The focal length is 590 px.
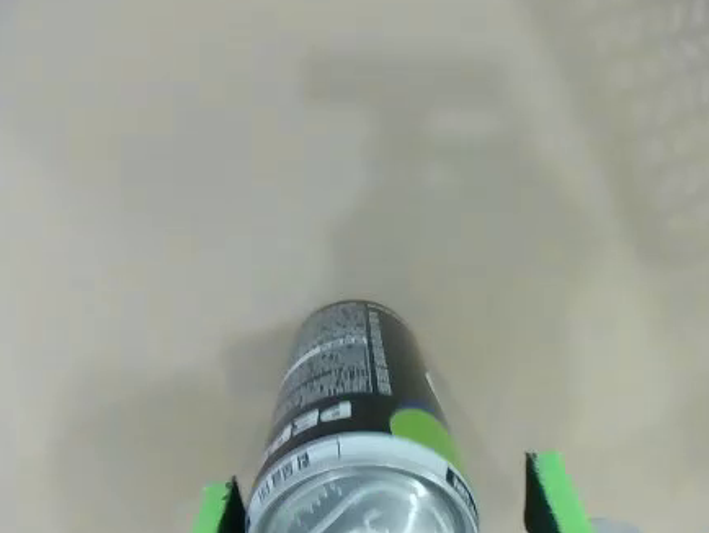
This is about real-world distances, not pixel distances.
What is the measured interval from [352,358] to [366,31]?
14.2 centimetres

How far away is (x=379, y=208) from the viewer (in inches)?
9.73

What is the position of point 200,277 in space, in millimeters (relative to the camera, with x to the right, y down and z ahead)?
(-67, 4, 251)

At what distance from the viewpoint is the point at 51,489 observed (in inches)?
10.54

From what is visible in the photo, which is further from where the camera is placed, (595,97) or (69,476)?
(69,476)

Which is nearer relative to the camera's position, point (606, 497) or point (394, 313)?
point (394, 313)

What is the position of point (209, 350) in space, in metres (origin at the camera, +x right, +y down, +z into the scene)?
(-0.065, 0.037, 0.256)

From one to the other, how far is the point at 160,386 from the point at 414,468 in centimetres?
17.9

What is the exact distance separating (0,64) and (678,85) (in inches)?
12.36

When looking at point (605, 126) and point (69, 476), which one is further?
point (69, 476)

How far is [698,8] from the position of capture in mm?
232

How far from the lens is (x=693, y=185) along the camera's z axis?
24.7 cm

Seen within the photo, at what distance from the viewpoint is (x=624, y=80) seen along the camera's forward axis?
0.239 meters

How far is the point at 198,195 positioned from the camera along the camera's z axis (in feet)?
0.804

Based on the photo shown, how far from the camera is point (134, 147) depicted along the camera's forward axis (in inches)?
9.48

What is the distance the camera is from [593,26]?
9.24 inches

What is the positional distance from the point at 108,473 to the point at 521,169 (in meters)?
0.244
